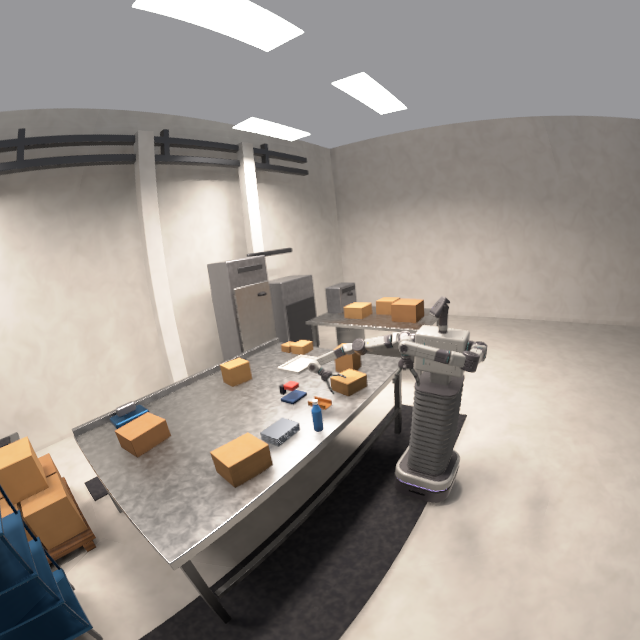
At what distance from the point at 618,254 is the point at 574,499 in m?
5.94

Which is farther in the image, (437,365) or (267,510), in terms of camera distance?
(267,510)

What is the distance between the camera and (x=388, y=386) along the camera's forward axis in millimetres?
4298

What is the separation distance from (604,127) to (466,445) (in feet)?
23.35

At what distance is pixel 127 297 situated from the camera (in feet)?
13.59

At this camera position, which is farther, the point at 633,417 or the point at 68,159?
the point at 68,159

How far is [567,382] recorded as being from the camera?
3452 mm

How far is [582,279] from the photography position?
532.4 cm

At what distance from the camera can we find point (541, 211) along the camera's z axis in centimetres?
552.0

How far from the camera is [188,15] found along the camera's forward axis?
1477mm

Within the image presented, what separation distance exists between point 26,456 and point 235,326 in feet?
10.85

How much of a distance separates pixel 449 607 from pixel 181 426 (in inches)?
86.90

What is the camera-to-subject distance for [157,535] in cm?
114.8

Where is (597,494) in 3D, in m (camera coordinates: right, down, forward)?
(2.280, 1.434, 1.662)

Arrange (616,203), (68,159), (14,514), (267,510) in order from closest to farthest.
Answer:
1. (14,514)
2. (267,510)
3. (68,159)
4. (616,203)

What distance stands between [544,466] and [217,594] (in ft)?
9.07

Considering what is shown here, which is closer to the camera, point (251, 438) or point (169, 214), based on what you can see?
point (251, 438)

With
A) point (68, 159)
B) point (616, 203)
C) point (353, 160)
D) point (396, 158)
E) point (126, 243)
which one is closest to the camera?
point (68, 159)

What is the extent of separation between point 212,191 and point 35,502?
525.5 centimetres

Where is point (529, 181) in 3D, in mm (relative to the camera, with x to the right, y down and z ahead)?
(4522, -2990, 5482)

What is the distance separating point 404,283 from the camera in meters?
7.93

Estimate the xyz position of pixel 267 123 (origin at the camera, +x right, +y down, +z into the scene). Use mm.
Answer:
(-793, -2967, 4198)

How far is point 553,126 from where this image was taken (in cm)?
473.5
